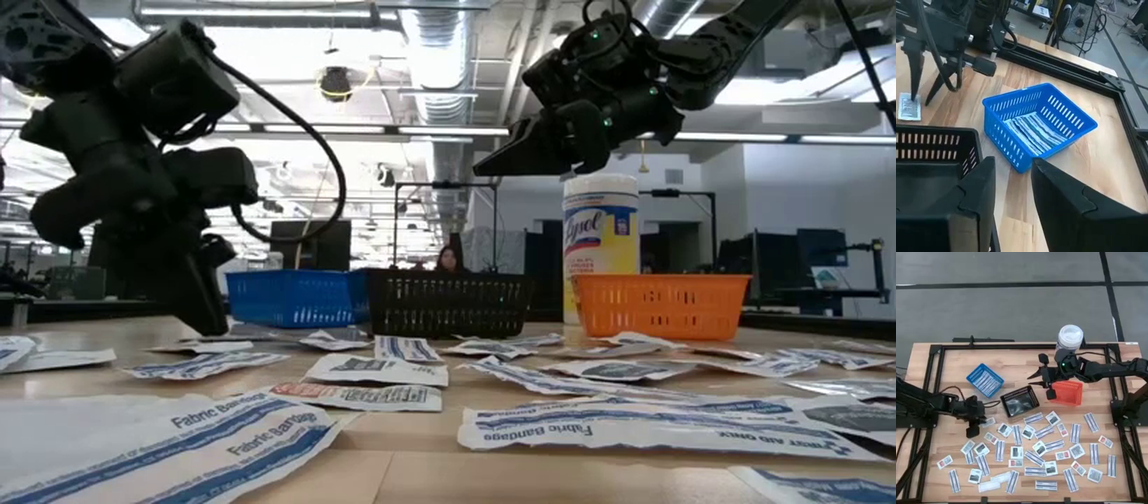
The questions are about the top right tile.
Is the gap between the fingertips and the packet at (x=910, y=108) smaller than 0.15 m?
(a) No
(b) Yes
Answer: a
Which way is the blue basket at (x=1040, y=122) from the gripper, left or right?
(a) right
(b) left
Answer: a
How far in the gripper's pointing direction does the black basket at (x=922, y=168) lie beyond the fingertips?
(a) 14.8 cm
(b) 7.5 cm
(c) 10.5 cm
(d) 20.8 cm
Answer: a
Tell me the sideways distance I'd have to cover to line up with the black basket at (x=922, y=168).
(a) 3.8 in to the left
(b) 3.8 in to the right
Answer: a
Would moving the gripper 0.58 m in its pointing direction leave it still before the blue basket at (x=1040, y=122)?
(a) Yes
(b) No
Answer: b
